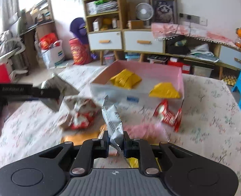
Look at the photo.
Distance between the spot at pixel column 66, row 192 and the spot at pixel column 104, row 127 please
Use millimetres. 222 millimetres
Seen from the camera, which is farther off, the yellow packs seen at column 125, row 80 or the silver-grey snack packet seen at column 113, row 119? the yellow packs
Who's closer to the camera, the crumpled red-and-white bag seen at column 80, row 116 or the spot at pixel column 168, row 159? the spot at pixel column 168, row 159
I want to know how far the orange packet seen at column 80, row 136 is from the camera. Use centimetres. 25.5 centimetres
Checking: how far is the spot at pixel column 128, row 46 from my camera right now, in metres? 1.141 metres
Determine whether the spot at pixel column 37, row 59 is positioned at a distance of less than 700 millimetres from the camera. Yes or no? no
